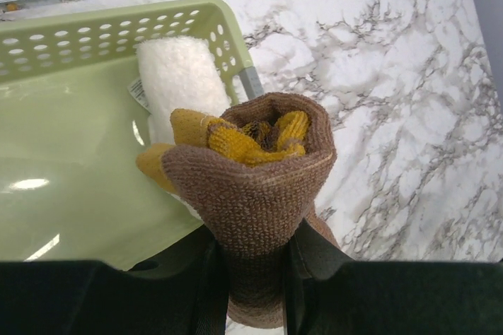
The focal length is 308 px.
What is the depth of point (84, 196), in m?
0.275
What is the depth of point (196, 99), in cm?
26.2
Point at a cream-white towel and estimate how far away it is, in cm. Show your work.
Pixel: (178, 74)
Edge pixels: (145, 94), (221, 81)
Span in pixels = √((221 - 145)² + (94 - 81)²) = 77 px
True span ≈ 6.5 cm
Distance from the camera = focal length × true span / span in pixels = 308 × 6.5 / 77 = 26.0 cm
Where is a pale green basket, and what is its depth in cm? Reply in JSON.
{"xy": [111, 24], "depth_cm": 22.9}
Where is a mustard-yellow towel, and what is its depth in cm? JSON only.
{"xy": [253, 180], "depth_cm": 8.0}
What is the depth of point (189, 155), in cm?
8.7
